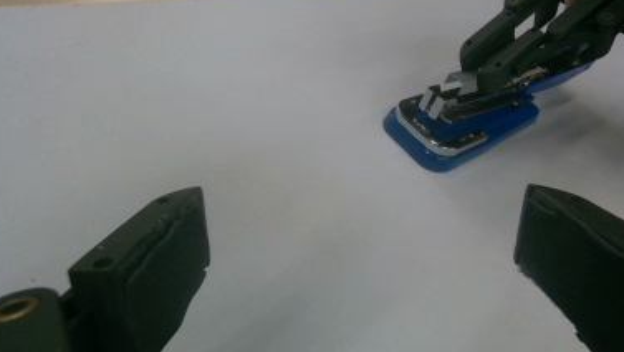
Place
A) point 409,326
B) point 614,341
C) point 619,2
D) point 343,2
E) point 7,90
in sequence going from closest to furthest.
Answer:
point 614,341, point 409,326, point 619,2, point 7,90, point 343,2

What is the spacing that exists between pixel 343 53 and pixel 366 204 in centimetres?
16.0

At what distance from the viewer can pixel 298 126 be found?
23.3 centimetres

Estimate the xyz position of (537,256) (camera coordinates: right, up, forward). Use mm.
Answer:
(52, -19, 81)

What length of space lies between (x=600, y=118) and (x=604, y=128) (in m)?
0.015

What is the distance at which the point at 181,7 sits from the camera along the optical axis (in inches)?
12.17

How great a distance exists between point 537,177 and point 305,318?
0.621 ft

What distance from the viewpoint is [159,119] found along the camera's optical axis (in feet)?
0.710

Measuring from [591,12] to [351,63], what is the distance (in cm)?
16.1

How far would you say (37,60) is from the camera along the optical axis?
0.233 m

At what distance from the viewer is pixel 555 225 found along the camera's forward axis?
0.074m

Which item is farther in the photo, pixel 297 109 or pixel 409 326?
pixel 297 109

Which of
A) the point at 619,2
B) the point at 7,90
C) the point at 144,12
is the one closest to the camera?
the point at 619,2

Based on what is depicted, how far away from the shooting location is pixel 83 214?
0.551 feet

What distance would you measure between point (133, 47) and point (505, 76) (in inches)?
9.74

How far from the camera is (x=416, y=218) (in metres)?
0.198

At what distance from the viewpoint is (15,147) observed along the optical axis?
186 mm

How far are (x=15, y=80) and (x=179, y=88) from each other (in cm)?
9.1

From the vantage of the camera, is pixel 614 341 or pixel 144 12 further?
pixel 144 12

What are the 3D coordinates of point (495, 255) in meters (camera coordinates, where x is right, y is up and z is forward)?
(0.100, -0.043, 0.190)

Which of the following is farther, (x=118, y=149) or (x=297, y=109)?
(x=297, y=109)

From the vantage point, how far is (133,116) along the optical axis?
21.5 centimetres

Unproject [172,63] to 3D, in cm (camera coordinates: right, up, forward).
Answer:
(-9.7, 7.9, 25.5)
